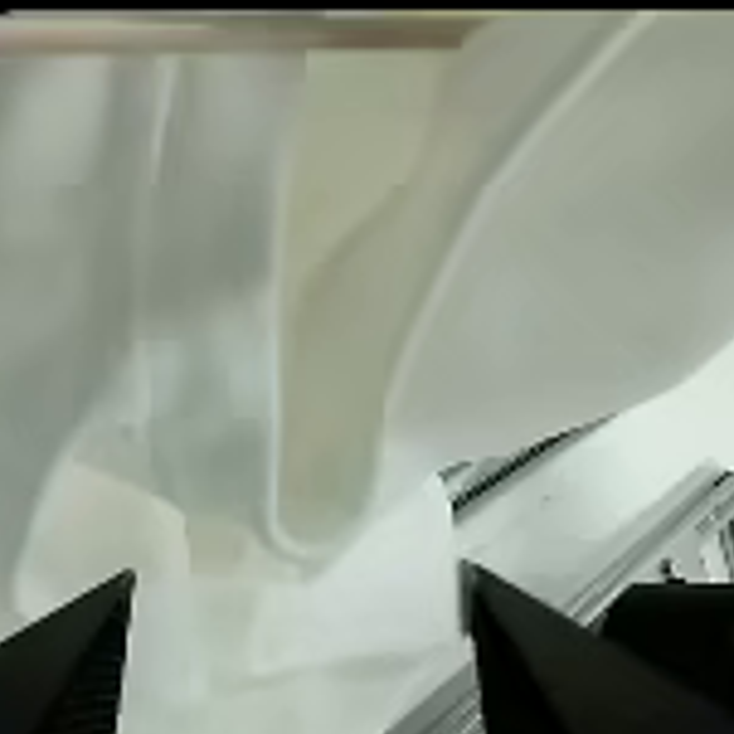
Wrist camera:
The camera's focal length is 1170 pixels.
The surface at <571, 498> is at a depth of 23.6 inches.
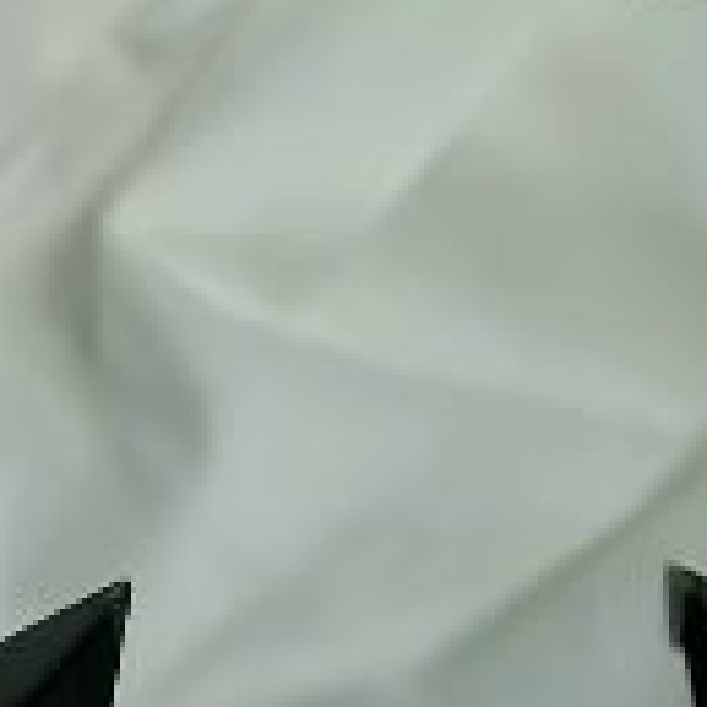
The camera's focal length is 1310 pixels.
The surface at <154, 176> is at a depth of 11.4 inches.
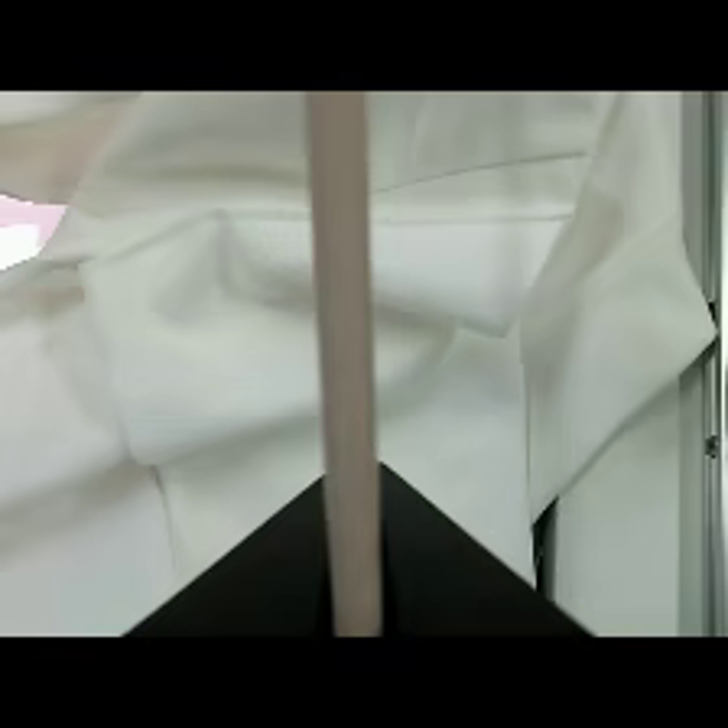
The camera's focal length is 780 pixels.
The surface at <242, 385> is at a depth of 14.3 inches.
